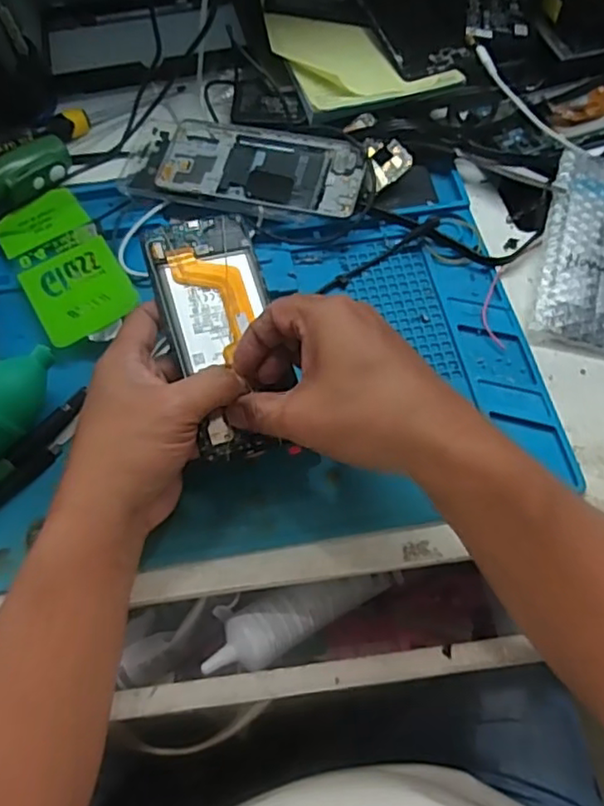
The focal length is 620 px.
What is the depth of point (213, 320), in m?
0.398
